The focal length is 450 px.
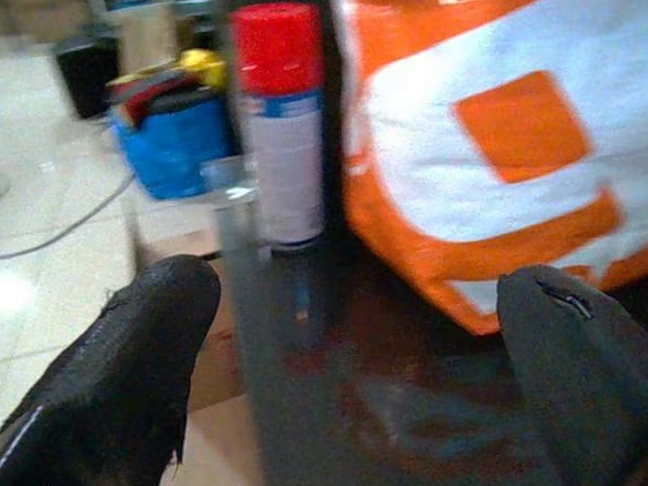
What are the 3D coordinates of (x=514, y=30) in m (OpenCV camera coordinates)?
(0.090, -0.100, 0.213)

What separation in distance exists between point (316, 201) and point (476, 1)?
0.670 feet

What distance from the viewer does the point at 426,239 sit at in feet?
0.939

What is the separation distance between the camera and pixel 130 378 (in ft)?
0.209

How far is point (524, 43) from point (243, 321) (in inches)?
10.25

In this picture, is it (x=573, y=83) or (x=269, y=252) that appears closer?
(x=573, y=83)

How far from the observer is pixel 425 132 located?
0.253 m

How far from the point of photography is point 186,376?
0.273ft

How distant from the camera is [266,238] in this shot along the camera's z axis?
0.408 metres

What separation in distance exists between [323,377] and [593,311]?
0.249 metres

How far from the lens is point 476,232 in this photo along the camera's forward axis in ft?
0.884

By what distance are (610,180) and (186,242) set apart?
86.8 centimetres

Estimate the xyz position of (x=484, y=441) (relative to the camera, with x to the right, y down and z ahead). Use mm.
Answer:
(94, 116, 262)

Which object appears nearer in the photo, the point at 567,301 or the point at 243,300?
the point at 567,301

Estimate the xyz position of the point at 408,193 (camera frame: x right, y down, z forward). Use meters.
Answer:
(0.052, -0.030, 0.277)

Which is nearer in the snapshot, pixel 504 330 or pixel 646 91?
pixel 504 330

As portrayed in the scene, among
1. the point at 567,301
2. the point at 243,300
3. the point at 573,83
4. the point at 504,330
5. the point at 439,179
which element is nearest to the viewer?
the point at 567,301

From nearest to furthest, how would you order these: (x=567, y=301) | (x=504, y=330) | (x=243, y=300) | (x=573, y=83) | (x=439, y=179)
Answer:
(x=567, y=301) → (x=504, y=330) → (x=573, y=83) → (x=439, y=179) → (x=243, y=300)

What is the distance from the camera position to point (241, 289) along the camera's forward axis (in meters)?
0.378

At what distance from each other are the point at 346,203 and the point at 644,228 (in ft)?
0.658

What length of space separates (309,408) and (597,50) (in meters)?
0.253

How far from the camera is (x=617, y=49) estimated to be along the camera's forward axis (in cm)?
21.7

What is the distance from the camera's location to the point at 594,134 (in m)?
0.236
